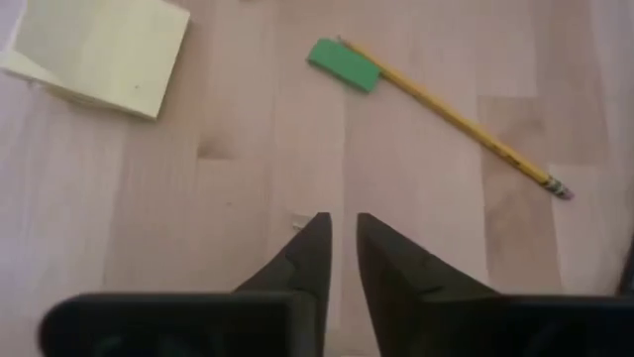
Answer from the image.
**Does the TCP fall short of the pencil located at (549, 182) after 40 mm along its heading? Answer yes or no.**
yes

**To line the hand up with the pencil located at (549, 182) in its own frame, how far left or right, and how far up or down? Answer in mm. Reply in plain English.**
Shift 142 mm right and 22 mm down.

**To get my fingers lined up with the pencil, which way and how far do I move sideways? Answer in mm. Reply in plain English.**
Close to 142 mm right.

